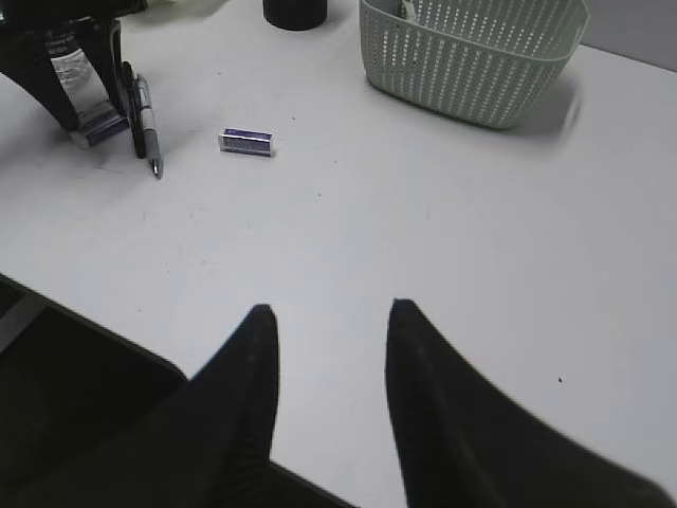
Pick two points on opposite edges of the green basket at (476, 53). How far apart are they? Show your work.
True size: about 18.5 cm
Edges: (364, 65), (566, 65)
Apparent size = 566 - 364 = 202 px
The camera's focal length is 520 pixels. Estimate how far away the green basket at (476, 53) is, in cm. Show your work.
Depth = focal length * true size / apparent size = 520 * 18.5 / 202 = 47.6 cm
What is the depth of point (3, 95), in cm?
50.1
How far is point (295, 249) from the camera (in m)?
0.41
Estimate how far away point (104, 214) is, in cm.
41.9
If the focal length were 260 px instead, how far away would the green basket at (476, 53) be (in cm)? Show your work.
Depth = focal length * true size / apparent size = 260 * 18.5 / 202 = 23.8 cm
